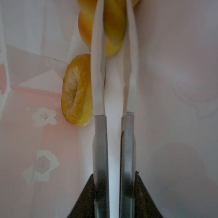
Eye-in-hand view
(1) From where the camera sits, does the surface at 136,209 lie nearer than the surface at 109,37?
Solution: yes
(2) How far apart, point to point, are the surface at 136,209 and the surface at 211,63?
Solution: 108 millimeters
(3) I need the actual distance from the surface at 189,58 to the surface at 110,14, not the on-screen one.
Solution: 72 millimeters
(4) Which has more distance from the camera: the surface at 142,197 or the surface at 110,14?
Solution: the surface at 110,14
(5) Find out if the surface at 189,58 is farther than 40 millimeters from the camera
Solution: yes
